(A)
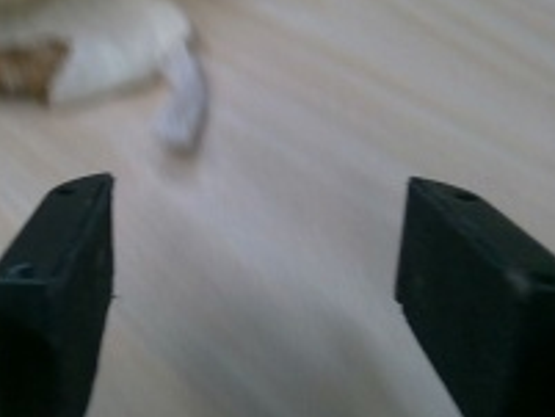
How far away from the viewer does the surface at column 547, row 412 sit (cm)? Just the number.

7.8

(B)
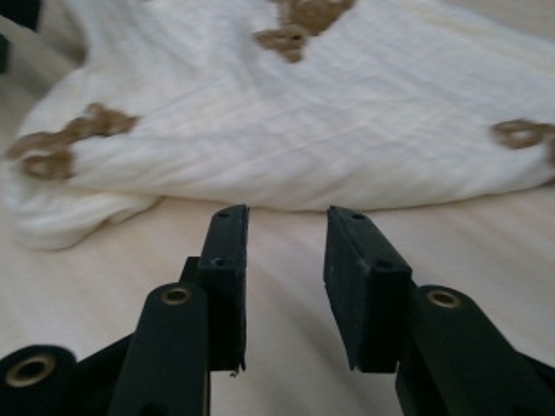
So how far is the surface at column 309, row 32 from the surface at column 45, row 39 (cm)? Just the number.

17.5

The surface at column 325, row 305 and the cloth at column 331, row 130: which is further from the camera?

cloth at column 331, row 130

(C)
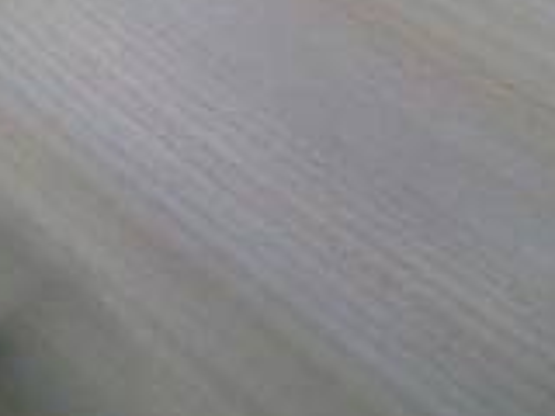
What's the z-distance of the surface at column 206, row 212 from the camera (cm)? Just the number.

10.5

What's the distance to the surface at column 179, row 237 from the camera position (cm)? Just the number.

10.4

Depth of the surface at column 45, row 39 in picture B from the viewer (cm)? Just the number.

24.0

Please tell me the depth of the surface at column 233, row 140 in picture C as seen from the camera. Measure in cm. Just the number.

11.0

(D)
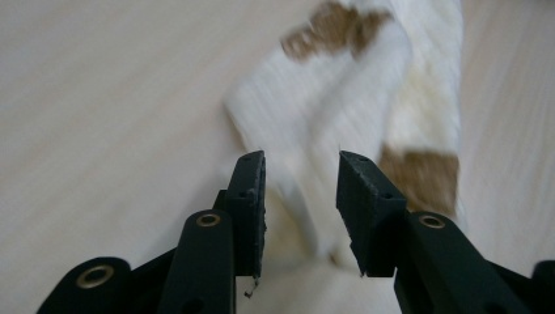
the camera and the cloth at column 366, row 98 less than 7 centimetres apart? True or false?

False.

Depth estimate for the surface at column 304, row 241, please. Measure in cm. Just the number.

15.0

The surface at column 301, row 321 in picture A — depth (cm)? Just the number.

12.8

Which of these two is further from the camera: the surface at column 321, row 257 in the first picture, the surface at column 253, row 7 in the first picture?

surface at column 253, row 7 in the first picture

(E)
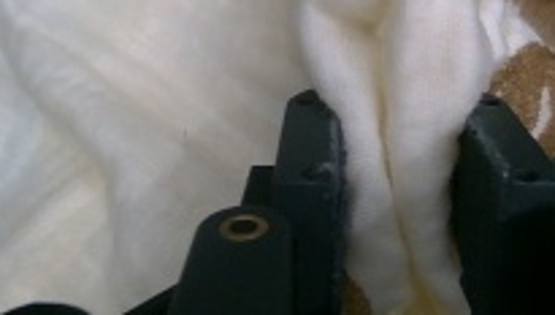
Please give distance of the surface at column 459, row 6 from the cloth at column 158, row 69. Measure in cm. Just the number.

7.0

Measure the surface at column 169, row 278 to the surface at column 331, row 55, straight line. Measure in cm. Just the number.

5.5

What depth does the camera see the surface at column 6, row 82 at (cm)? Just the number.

13.8

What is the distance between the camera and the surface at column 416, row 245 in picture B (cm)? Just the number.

14.5

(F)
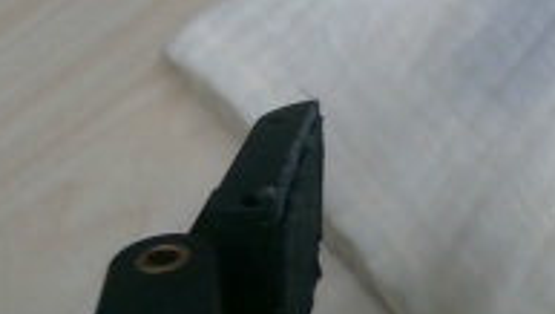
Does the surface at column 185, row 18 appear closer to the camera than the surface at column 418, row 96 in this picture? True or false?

False.

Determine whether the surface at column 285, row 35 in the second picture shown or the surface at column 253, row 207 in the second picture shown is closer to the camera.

surface at column 253, row 207 in the second picture shown

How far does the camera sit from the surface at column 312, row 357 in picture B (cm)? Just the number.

12.7

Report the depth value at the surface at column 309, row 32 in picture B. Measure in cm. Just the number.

21.5

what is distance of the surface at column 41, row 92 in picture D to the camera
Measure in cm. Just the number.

18.0

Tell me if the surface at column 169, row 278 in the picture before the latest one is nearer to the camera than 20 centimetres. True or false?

True.

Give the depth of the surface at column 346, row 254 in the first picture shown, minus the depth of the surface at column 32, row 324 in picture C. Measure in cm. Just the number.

3.8

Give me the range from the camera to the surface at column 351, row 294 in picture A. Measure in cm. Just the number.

13.2

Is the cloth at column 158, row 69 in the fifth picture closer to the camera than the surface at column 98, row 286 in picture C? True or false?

False.

